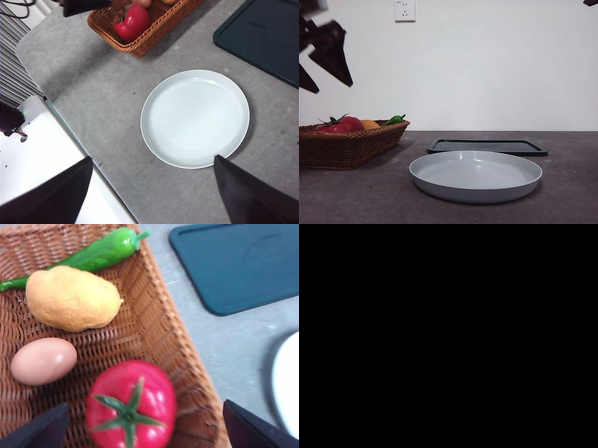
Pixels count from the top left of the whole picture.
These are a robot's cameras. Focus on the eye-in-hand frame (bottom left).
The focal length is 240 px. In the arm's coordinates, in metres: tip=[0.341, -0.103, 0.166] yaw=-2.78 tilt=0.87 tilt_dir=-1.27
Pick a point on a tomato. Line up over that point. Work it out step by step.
Tomato: at (131, 409)
Going straight down, the gripper lands at: (143, 431)
Offset right in the image ≈ -0.010 m
Offset up in the image ≈ 0.014 m
Image right, in the arm's axes = (cos(yaw), sin(yaw)) = (cos(-2.78), sin(-2.78)) = (-0.935, -0.354)
Image up, in the arm's axes = (-sin(yaw), cos(yaw)) = (0.354, -0.935)
Move = offset right · image right + offset up · image up = -0.010 · (-0.935, -0.354) + 0.014 · (0.354, -0.935) = (0.014, -0.010) m
New position = tip + move = (0.341, -0.103) + (0.014, -0.010) = (0.355, -0.113) m
Length of the move = √(0.014² + (-0.010)²) = 0.017 m
Lined up already (within 0.02 m)? 0.017 < 0.02, so yes
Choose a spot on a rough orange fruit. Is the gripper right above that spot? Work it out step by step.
Rough orange fruit: at (73, 298)
Going straight down, the gripper lands at: (143, 431)
Offset right in the image ≈ -0.068 m
Offset up in the image ≈ 0.122 m
Image right, in the arm's axes = (cos(yaw), sin(yaw)) = (cos(-2.78), sin(-2.78)) = (-0.935, -0.354)
Image up, in the arm's axes = (-sin(yaw), cos(yaw)) = (0.354, -0.935)
Move = offset right · image right + offset up · image up = -0.068 · (-0.935, -0.354) + 0.122 · (0.354, -0.935) = (0.107, -0.090) m
New position = tip + move = (0.341, -0.103) + (0.107, -0.090) = (0.448, -0.193) m
Length of the move = √(0.107² + (-0.090)²) = 0.140 m
Lined up (within 0.02 m)? 0.140 ≥ 0.02, so no
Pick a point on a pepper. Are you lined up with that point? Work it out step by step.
Pepper: at (90, 256)
Going straight down, the gripper lands at: (143, 431)
Offset right in the image ≈ -0.060 m
Offset up in the image ≈ 0.194 m
Image right, in the arm's axes = (cos(yaw), sin(yaw)) = (cos(-2.78), sin(-2.78)) = (-0.935, -0.354)
Image up, in the arm's axes = (-sin(yaw), cos(yaw)) = (0.354, -0.935)
Move = offset right · image right + offset up · image up = -0.060 · (-0.935, -0.354) + 0.194 · (0.354, -0.935) = (0.125, -0.160) m
New position = tip + move = (0.341, -0.103) + (0.125, -0.160) = (0.466, -0.263) m
Length of the move = √(0.125² + (-0.160)²) = 0.203 m
Lined up (within 0.02 m)? 0.203 ≥ 0.02, so no
